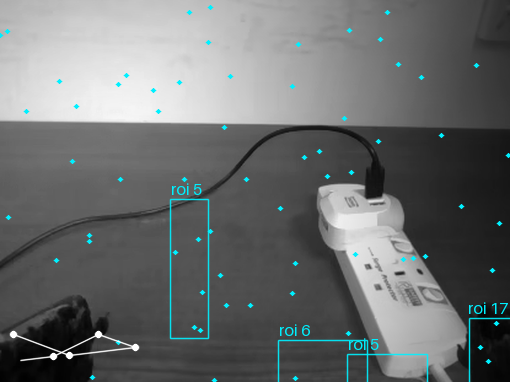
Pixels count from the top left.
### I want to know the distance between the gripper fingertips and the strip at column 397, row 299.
22.1 cm

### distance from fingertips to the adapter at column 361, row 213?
24.5 cm

